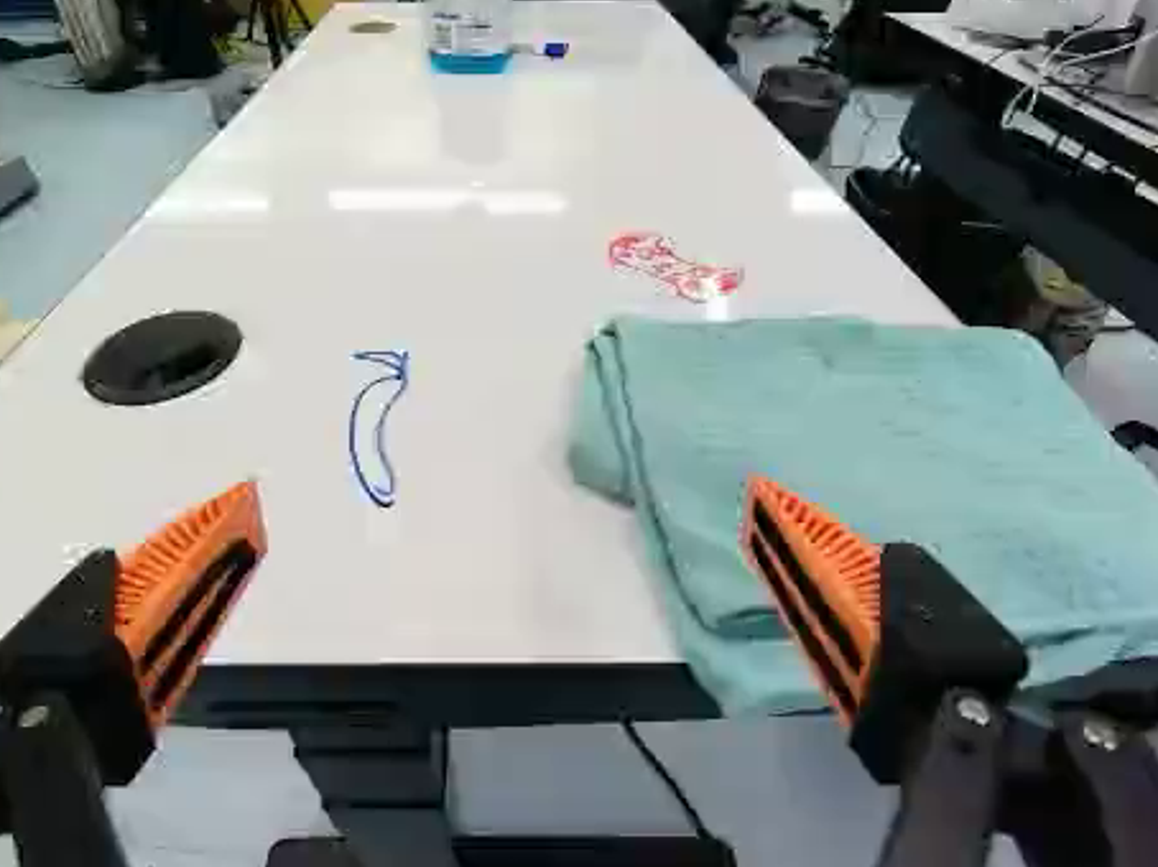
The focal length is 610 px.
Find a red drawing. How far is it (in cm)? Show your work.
Location: (638, 251)
Edge pixels: (612, 240), (731, 292)
Size in the image = √((731 - 612)² + (292 - 240)²) = 130 px
Physical size ≈ 9.8 cm
Distance from the camera = focal length · physical size / size in the image = 610 · 9.8 / 130 = 46.0 cm
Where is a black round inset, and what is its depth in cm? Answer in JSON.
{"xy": [161, 358], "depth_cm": 36.5}
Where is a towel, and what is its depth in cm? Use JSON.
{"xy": [939, 439], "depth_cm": 28.9}
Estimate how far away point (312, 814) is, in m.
0.80
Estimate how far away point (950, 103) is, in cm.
92.4
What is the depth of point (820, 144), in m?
1.96
